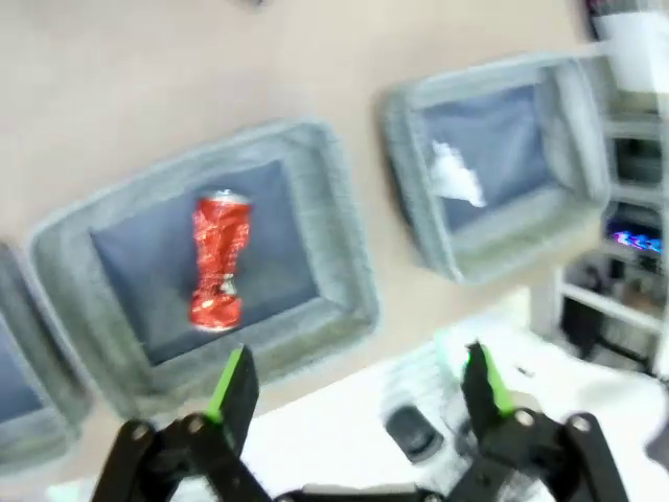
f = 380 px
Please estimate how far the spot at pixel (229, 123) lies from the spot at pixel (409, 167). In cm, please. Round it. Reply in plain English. approx 18 centimetres
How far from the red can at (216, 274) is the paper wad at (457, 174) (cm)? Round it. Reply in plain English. Around 28 centimetres, point to point.
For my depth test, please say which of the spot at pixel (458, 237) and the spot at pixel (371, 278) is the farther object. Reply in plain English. The farther one is the spot at pixel (458, 237).
